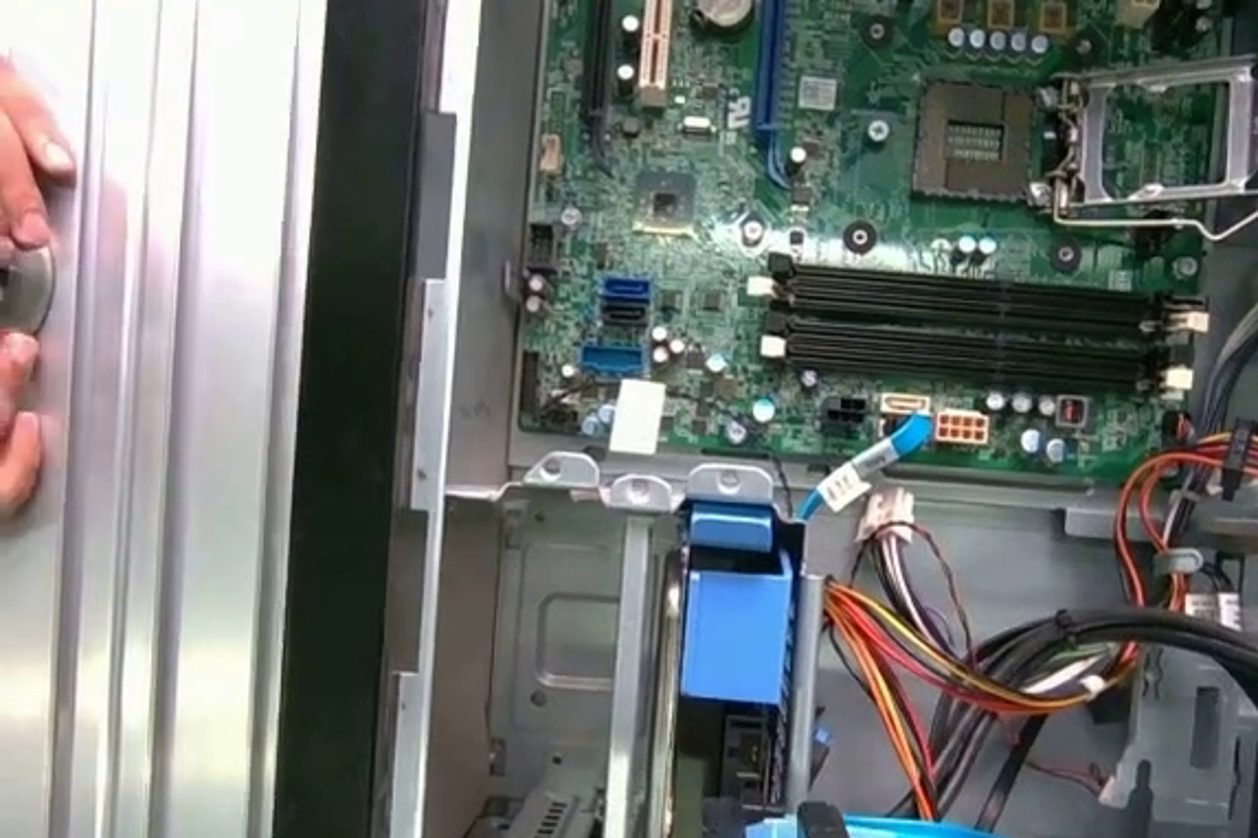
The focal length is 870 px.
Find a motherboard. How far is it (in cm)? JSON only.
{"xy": [793, 227], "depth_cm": 31.5}
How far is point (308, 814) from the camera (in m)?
0.163
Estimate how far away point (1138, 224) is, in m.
0.304
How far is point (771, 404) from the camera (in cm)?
31.4
